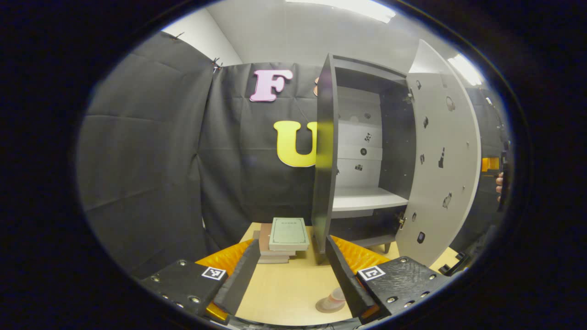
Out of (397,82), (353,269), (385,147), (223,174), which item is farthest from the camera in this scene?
(223,174)

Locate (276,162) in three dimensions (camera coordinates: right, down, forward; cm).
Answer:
(-9.6, -3.5, 87.2)

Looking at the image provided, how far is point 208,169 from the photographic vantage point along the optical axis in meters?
0.83

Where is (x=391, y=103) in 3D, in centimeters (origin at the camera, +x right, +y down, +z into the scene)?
(51.7, -38.2, 56.9)

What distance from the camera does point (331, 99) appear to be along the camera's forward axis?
0.43 metres

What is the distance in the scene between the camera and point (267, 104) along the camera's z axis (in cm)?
86.7

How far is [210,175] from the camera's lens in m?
0.83

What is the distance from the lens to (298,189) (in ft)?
2.92

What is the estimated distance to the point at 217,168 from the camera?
0.84m

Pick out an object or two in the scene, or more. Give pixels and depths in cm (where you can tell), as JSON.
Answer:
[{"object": "dark grey cabinet", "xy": [325, 151], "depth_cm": 51.8}, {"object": "small pale pink bottle", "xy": [337, 294]}, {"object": "table", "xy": [294, 284]}]

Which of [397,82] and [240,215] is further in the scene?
[240,215]

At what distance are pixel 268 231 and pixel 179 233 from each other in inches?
20.58

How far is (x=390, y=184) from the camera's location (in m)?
0.62

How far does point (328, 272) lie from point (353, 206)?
0.36 metres

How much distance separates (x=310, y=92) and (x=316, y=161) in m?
0.58

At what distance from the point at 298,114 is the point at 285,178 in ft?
1.54

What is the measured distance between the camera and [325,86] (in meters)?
0.49
